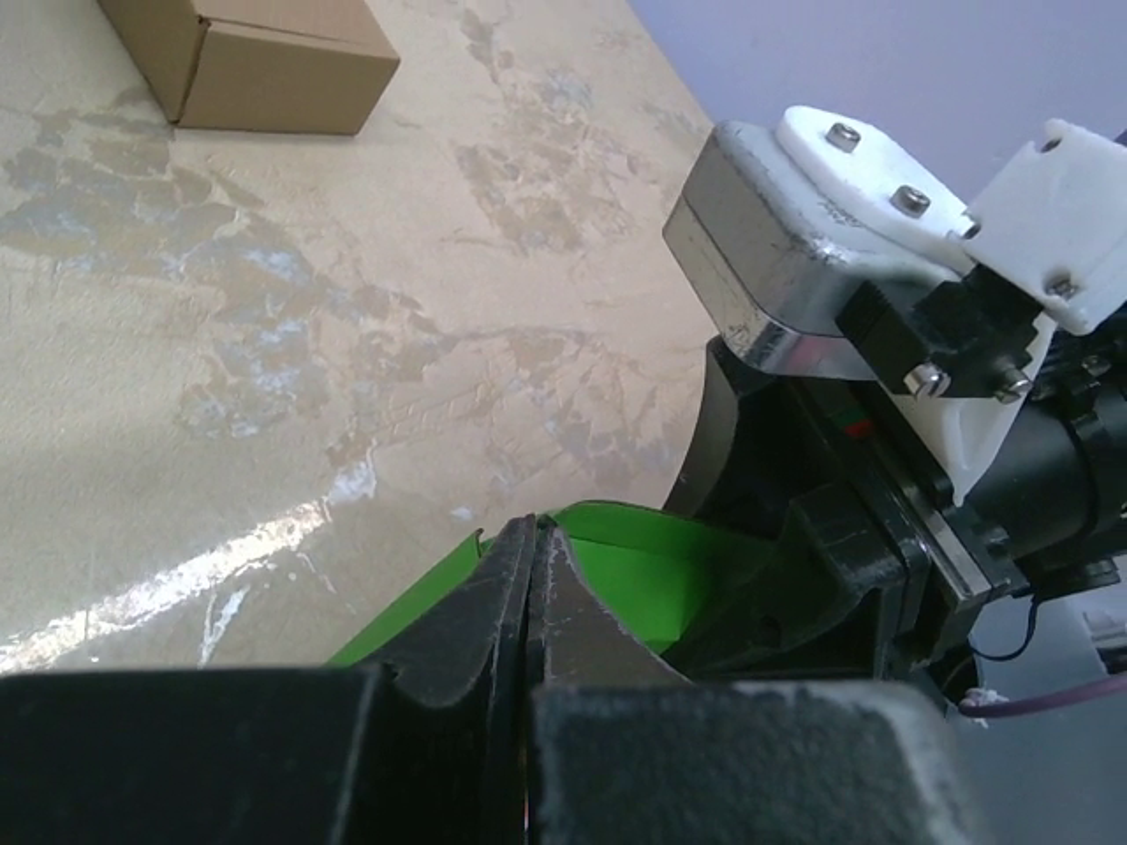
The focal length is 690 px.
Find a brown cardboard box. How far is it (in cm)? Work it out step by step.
Location: (268, 66)
Opposite edges: (139, 66), (395, 66)
Apparent size = 395 − 139 = 256 px
Physical size ≈ 10.4 cm
Distance from the camera = focal length × physical size / apparent size = 690 × 10.4 / 256 = 28.0 cm
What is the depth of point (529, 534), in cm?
13.5
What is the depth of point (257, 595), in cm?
22.3
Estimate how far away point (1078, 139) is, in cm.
8.1
